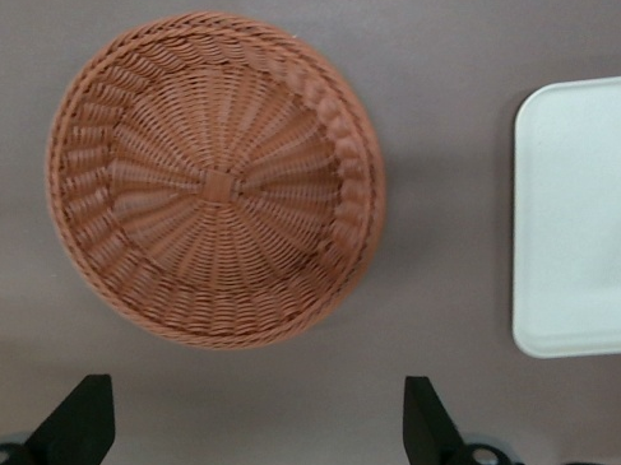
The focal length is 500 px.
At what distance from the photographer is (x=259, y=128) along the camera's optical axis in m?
0.437

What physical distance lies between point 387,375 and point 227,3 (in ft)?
1.301

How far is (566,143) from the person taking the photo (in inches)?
17.58

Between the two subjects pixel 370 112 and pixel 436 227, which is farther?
pixel 436 227

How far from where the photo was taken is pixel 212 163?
45.0 centimetres

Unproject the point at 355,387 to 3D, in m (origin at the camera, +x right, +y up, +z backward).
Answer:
(0.048, -0.167, -0.533)

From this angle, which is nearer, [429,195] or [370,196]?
[370,196]

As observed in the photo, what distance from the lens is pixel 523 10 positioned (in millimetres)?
417

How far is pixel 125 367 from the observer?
1.768 ft

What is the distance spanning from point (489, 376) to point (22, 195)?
0.512 metres

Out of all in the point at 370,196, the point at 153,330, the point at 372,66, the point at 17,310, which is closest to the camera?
the point at 370,196

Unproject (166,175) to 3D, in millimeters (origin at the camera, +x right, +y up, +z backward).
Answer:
(-135, 54, -458)

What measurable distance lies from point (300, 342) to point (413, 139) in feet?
0.772

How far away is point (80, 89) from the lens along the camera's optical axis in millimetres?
396

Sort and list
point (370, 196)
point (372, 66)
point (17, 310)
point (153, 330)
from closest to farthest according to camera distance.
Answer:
point (370, 196) < point (372, 66) < point (153, 330) < point (17, 310)

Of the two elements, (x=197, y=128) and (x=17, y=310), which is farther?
(x=17, y=310)

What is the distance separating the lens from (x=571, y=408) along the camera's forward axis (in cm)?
53.0

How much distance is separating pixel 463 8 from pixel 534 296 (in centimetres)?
27.9

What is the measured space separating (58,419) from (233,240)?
1.171 ft

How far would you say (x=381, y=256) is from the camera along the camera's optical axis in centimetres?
48.7

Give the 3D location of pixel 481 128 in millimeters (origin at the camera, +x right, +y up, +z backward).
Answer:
(154, 94, -447)

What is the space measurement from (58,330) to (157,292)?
5.66 inches

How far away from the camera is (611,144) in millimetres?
445
